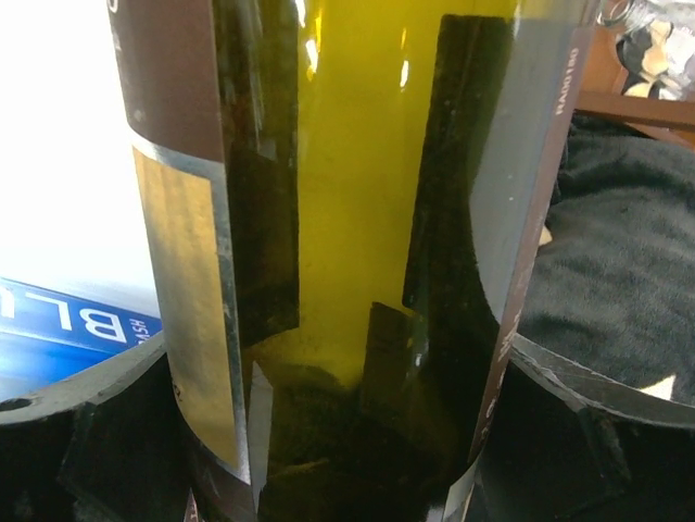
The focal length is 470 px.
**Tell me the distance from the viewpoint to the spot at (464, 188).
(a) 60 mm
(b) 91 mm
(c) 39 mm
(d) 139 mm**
a

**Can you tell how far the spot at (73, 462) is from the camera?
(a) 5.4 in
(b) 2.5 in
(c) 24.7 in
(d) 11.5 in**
b

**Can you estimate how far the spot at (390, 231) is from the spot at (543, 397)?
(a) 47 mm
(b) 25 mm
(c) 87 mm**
a

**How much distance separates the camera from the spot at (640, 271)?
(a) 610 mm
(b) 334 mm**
b

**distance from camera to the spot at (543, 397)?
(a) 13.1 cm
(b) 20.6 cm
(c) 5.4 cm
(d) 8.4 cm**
d

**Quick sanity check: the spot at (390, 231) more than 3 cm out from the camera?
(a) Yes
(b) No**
a

